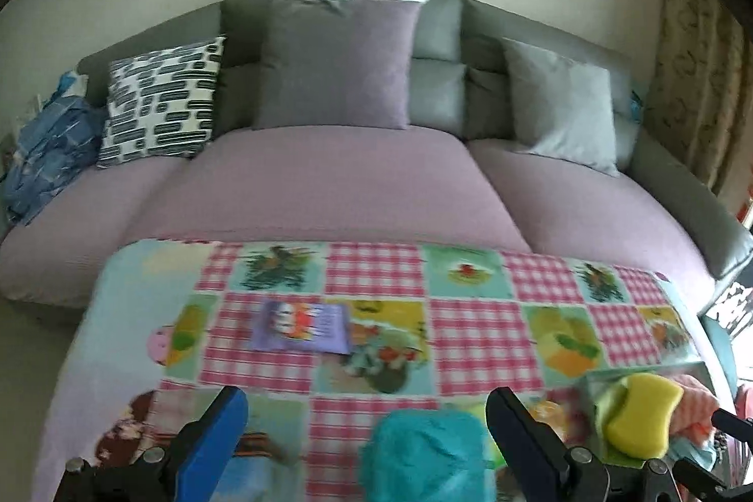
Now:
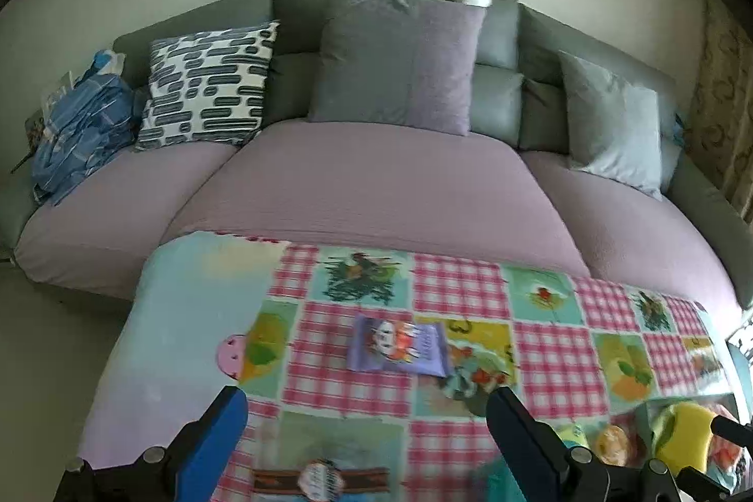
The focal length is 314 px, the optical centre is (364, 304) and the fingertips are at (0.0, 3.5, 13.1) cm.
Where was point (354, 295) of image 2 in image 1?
[268, 283]
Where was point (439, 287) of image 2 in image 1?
[352, 270]
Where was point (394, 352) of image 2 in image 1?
[293, 331]
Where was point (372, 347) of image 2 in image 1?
[271, 326]
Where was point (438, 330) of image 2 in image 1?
[343, 310]
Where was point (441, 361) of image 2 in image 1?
[343, 339]
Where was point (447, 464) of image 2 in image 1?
[349, 440]
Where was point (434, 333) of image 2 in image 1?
[336, 313]
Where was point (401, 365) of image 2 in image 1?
[302, 344]
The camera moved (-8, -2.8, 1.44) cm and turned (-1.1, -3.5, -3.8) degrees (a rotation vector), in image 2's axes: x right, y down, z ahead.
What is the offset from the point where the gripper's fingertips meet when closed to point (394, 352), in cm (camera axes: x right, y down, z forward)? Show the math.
In image 1: (293, 331)
Lens distortion: small
With the camera's turn undone = (293, 331) rotated by (1.1, 3.5, 3.8) degrees = (312, 321)
Shift in x = 312 − 394 = -82 px
Pixels from centre = 312 − 364 = -52 px
Depth = (focal length × move right − pixels from centre × move ahead) / shift = (314 × (-8) − (-52) × 1.44) / (-82) = (-2512 − (-74.88)) / (-82) = -2437.12 / (-82) = 29.7 cm
Right of the camera ≈ 2.9 cm
Down from the camera ≈ 4.7 cm
Offset = (right, down, depth) − fingertips = (2.9, 4.7, 29.7) − (0.0, 3.5, 13.1) = (2.9, 1.2, 16.6) cm
Would closing now pinch that exact spot? no
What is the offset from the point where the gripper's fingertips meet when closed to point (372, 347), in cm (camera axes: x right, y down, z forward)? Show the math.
In image 1: (271, 326)
Lens distortion: small
With the camera's turn undone = (271, 326) rotated by (1.1, 3.5, 3.8) degrees = (291, 314)
Shift in x = 291 − 372 = -81 px
Pixels from centre = 291 − 364 = -73 px
Depth = (focal length × move right − pixels from centre × move ahead) / shift = (314 × (-8) − (-73) × 1.44) / (-81) = (-2512 − (-105.12)) / (-81) = -2406.88 / (-81) = 29.7 cm
Right of the camera = (x − centre x) × depth / focal length = (372 − 364) × 29.7 / 314 = 0.8 cm
Down from the camera = (y − centre y) × depth / focal length = (347 − 304) × 29.7 / 314 = 4.1 cm
Offset = (right, down, depth) − fingertips = (0.8, 4.1, 29.7) − (0.0, 3.5, 13.1) = (0.8, 0.6, 16.6) cm
Would closing now pinch that exact spot? no
